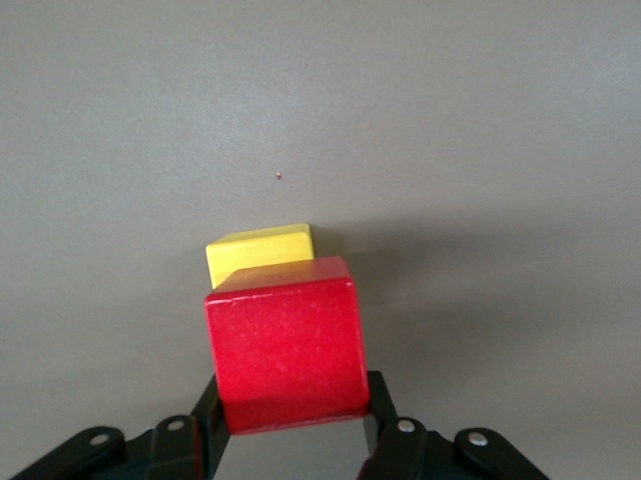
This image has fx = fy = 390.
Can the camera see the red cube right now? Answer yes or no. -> yes
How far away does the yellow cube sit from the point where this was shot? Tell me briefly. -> About 0.199 metres.
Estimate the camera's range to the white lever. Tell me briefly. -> I don't see a white lever.
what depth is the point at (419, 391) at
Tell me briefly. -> The point at (419, 391) sits about 0.251 metres away.
